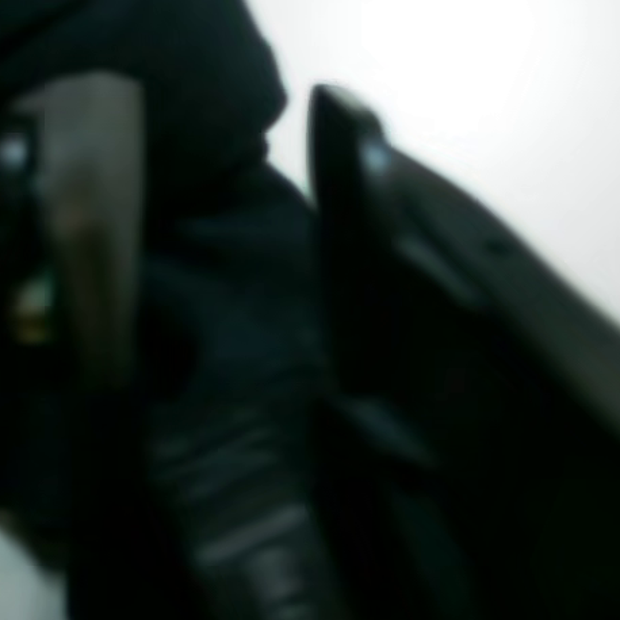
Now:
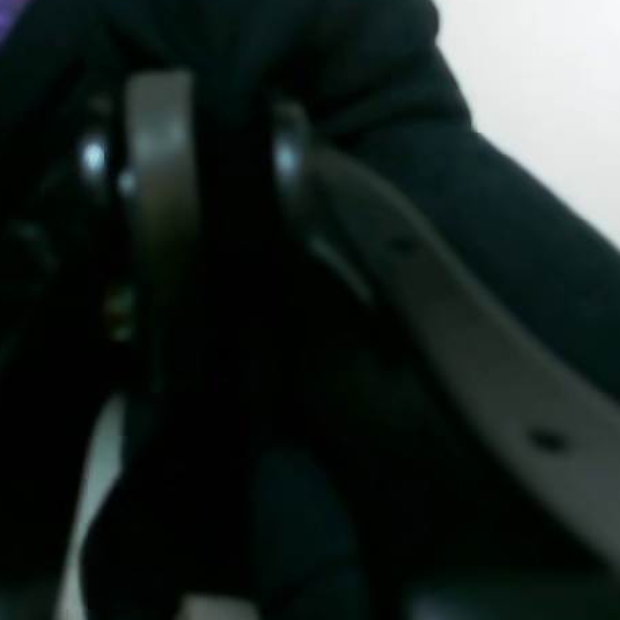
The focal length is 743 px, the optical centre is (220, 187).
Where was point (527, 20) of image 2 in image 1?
[300, 65]
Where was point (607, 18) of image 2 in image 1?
[355, 66]
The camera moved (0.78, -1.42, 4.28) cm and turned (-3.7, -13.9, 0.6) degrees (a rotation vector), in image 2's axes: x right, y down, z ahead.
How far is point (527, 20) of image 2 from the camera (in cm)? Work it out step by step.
Same point in image 1: (300, 65)
Lens distortion: small
Without the rotation = (300, 65) rotated by (3.7, 13.9, -0.6) degrees = (492, 4)
Disparity in x = 492 - 527 = -35 px
Pixels from centre = 492 - 220 = 272 px
Depth = (focal length · move right - pixels from centre · move ahead) / disparity = (743 · 0.78 - 272 · 4.28) / (-35) = (579.54 - 1164.16) / (-35) = -584.62 / (-35) = 16.7 cm
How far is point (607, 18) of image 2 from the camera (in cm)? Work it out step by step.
Same point in image 1: (355, 66)
Lens distortion: small
Without the rotation = (355, 66) rotated by (3.7, 13.9, -0.6) degrees = (556, 2)
Disparity in x = 556 - 607 = -51 px
Pixels from centre = 556 - 220 = 336 px
Depth = (focal length · move right - pixels from centre · move ahead) / disparity = (743 · 0.78 - 336 · 4.28) / (-51) = (579.54 - 1438.08) / (-51) = -858.54 / (-51) = 16.8 cm
